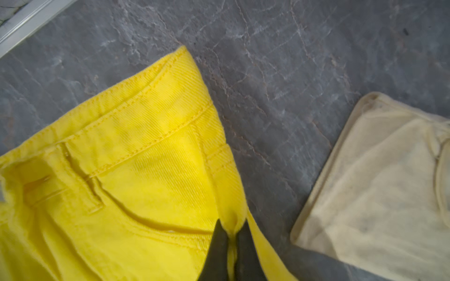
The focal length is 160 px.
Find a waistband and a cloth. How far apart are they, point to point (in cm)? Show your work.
Waistband: at (136, 113), depth: about 11.8 cm
Cloth: at (121, 184), depth: about 12.2 cm
Gap across the image: about 5.3 cm
Depth gap = 12.2 - 11.8 = 0.4 cm
Straight-line distance = sqrt(gap across the image^2 + depth gap^2) = sqrt(5.3^2 + 0.4^2) = 5.3 cm
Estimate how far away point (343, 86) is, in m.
0.13
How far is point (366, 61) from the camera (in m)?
0.12
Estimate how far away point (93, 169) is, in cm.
12.2
